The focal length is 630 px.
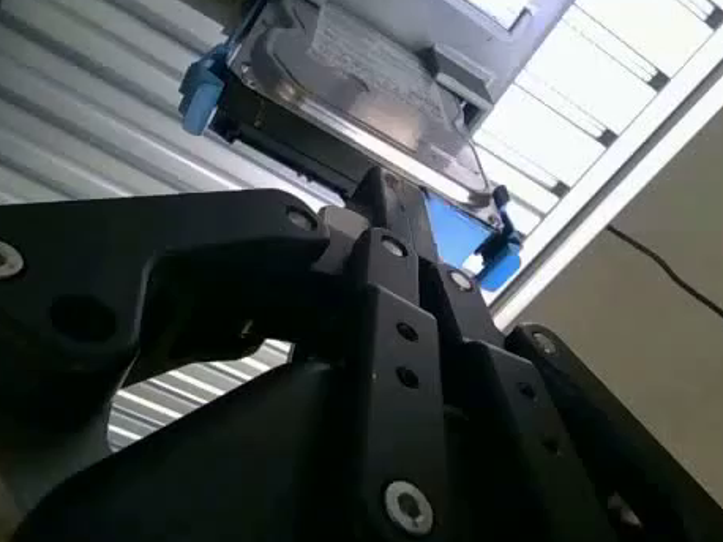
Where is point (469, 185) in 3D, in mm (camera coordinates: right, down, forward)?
(35, -28, 203)

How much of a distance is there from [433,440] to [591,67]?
11.65 inches

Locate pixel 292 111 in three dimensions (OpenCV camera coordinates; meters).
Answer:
(-0.020, -0.046, 0.179)

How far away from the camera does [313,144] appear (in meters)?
0.185

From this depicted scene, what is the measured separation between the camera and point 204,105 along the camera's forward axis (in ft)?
0.550

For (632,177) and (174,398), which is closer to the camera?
(632,177)

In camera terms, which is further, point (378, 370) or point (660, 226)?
point (660, 226)

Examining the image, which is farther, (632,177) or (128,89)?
(632,177)

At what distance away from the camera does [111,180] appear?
36.0cm

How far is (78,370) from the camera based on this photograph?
2.61 inches

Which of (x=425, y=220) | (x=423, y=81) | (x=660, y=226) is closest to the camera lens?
(x=425, y=220)

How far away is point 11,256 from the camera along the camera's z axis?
0.241ft

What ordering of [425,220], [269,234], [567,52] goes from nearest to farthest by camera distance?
[269,234], [425,220], [567,52]

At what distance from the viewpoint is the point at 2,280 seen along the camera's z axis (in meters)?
0.070

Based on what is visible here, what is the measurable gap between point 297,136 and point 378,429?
127 millimetres

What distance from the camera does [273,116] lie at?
17.9cm

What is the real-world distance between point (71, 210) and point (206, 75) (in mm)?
91

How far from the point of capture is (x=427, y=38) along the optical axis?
11.91 inches

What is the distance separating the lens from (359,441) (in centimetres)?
7.1

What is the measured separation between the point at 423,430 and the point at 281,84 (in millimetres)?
132

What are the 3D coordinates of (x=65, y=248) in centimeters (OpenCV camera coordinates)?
(-3.7, -0.3, 7.9)

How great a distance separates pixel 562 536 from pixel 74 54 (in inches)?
13.01
